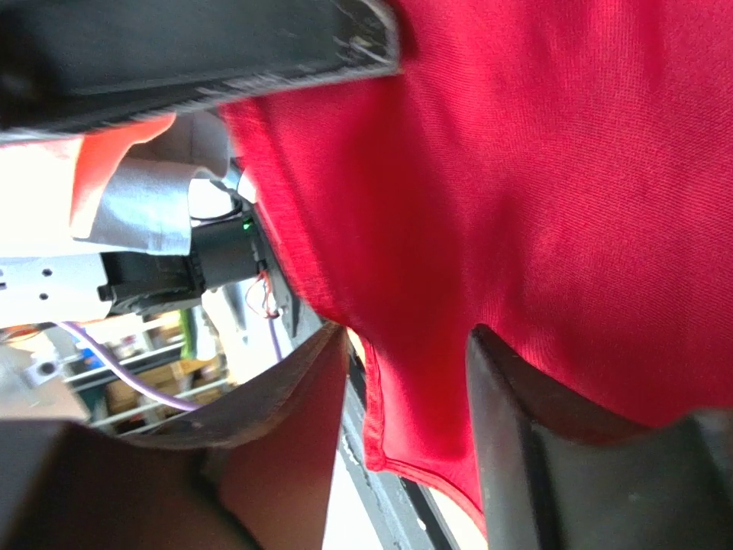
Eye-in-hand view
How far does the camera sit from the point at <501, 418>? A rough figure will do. Looking through the camera, the point at <501, 418> is about 93mm away.
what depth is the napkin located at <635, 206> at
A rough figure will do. From the viewpoint of this photo, the napkin located at <635, 206> is 98mm away.
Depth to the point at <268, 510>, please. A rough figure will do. From the viewpoint of this photo, the point at <268, 510> is 74mm away.
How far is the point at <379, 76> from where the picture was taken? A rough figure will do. The point at <379, 76> lies at roughly 110mm from the camera.
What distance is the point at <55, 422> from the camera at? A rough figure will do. From the viewpoint of this photo, the point at <55, 422> is 37mm away.
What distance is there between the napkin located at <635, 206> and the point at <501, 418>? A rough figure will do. From the napkin located at <635, 206> to the point at <501, 418> it is 52mm.
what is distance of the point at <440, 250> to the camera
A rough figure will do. From the lens, the point at <440, 250> is about 138mm away.
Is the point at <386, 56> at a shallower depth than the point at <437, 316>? yes
